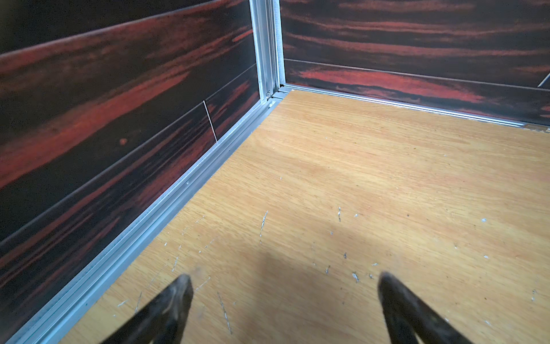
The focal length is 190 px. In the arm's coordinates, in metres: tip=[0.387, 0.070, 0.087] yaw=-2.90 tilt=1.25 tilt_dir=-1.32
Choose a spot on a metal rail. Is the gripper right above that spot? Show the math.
Metal rail: pixel (148, 226)
Where the gripper would land: (283, 321)
Offset right in the picture ≈ -0.175 m
Offset up in the picture ≈ 0.102 m
Picture right, in the arm's axes = (cos(yaw), sin(yaw)) = (cos(-2.90), sin(-2.90)) = (-0.971, -0.239)
Picture up, in the arm's axes = (-sin(yaw), cos(yaw)) = (0.239, -0.971)
Move = offset right × picture right + offset up × picture up = -0.175 × (-0.971, -0.239) + 0.102 × (0.239, -0.971) = (0.194, -0.057) m
Target = tip + move = (0.387, 0.070) + (0.194, -0.057) = (0.581, 0.013) m
Length of the move = √(0.194² + (-0.057)²) = 0.202 m
Lined up (within 0.02 m)? 0.202 ≥ 0.02, so no
